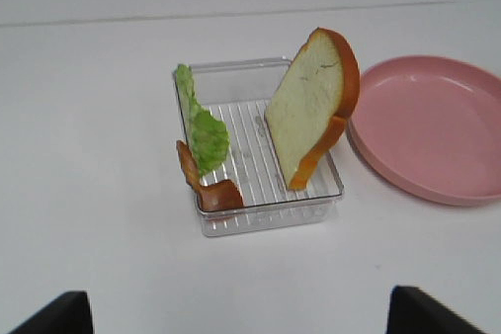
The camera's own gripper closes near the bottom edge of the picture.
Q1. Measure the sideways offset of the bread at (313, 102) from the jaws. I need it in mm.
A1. Just about 73 mm to the right.

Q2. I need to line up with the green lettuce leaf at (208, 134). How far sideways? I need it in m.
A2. Probably 0.026 m to the left.

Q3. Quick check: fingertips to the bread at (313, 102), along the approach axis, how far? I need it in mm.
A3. Approximately 340 mm.

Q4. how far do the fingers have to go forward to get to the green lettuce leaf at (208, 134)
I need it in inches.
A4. 15.9 in.

